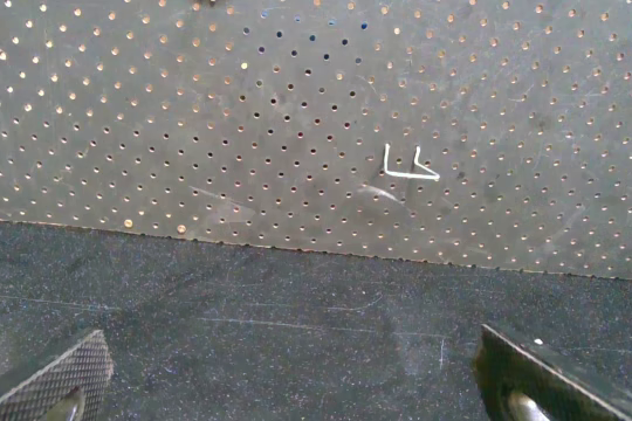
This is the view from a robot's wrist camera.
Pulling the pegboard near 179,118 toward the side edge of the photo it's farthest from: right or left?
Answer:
Right.
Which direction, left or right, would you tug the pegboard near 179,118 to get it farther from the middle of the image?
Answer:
Left.
